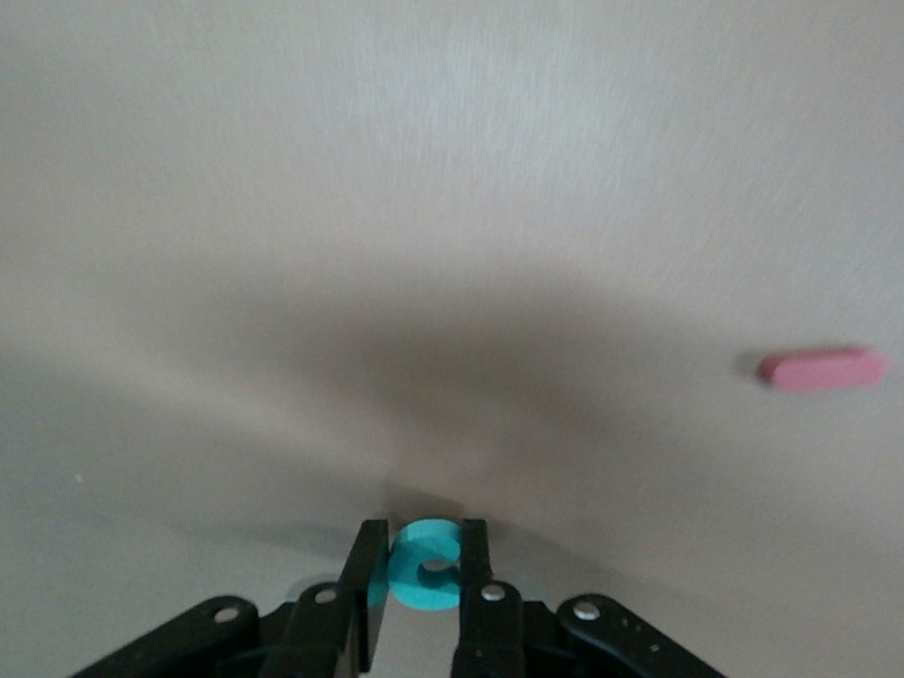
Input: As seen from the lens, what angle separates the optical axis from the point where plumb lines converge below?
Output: roughly 12°
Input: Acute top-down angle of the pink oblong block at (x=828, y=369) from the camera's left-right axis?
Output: roughly 4°
